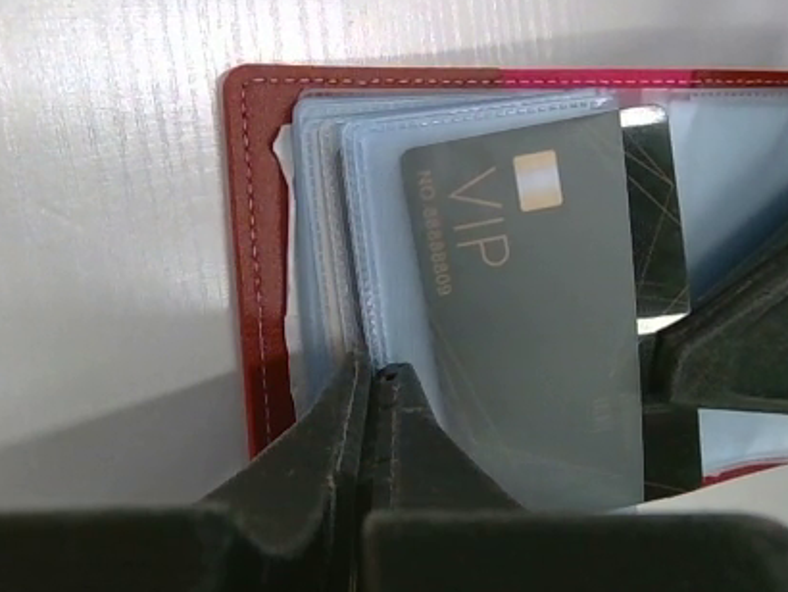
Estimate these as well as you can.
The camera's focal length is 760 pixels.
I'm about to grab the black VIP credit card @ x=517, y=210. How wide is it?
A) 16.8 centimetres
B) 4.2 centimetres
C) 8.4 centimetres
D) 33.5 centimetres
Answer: B) 4.2 centimetres
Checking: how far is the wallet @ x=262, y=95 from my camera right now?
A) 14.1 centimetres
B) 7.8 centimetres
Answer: A) 14.1 centimetres
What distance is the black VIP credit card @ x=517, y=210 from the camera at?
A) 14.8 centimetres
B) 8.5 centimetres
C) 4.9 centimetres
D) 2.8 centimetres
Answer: A) 14.8 centimetres
